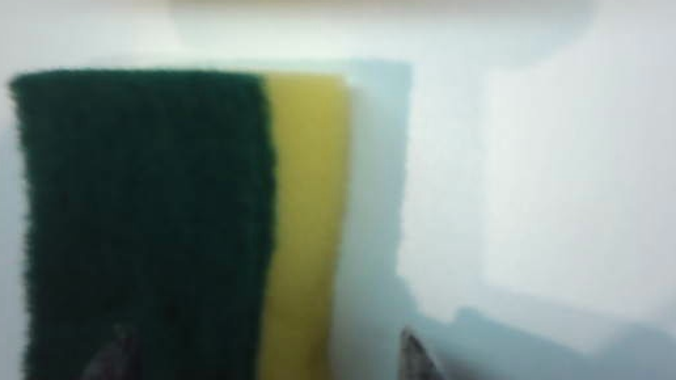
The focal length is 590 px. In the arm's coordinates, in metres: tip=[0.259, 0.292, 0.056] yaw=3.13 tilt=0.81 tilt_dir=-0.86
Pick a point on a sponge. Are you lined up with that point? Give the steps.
Sponge: at (185, 191)
Spot straight below the gripper: (368, 295)
Error right in the image ~ -0.023 m
Error up in the image ~ 0.021 m
Image right, in the arm's axes = (cos(yaw), sin(yaw)) = (cos(3.13), sin(3.13)) = (-1.000, 0.012)
Image up, in the arm's axes = (-sin(yaw), cos(yaw)) = (-0.012, -1.000)
Move = error right * image right + error up * image up = -0.023 * (-1.000, 0.012) + 0.021 * (-0.012, -1.000) = (0.023, -0.021) m
New position = tip + move = (0.259, 0.292) + (0.023, -0.021) = (0.282, 0.271) m
Length of the move = sqrt(0.023**2 + (-0.021)**2) = 0.031 m
Lined up (within 0.02 m)? 0.031 >= 0.02, so no
